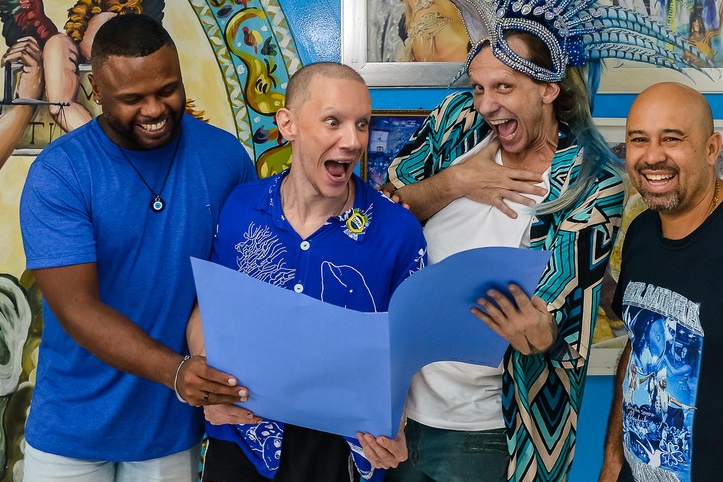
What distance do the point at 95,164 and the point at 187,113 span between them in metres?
0.99

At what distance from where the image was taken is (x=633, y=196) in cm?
293

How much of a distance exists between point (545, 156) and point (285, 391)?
95 cm

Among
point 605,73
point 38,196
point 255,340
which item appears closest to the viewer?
point 255,340

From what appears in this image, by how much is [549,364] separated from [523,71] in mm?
759

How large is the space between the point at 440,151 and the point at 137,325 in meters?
0.94

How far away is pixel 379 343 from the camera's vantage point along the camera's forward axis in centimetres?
154

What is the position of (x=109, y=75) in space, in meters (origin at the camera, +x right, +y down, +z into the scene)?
(-0.57, -0.38, 1.90)

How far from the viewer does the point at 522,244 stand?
203 cm

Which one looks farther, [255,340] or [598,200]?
[598,200]

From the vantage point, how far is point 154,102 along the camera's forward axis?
1927 millimetres

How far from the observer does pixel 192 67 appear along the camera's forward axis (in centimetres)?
300

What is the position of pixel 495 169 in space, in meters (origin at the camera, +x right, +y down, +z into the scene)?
(0.35, -0.19, 2.09)

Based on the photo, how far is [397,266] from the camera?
1.94 meters

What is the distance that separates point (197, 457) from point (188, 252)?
0.59 metres

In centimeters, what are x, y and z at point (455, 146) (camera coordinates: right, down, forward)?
(26, -26, 225)

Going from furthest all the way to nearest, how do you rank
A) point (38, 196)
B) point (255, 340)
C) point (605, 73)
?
point (605, 73)
point (38, 196)
point (255, 340)

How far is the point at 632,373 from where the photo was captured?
1868 mm

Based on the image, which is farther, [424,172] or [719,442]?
[424,172]

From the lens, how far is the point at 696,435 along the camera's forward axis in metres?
1.70

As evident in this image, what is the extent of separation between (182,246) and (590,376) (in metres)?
1.66

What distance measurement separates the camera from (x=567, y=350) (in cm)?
201

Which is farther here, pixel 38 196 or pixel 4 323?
pixel 4 323
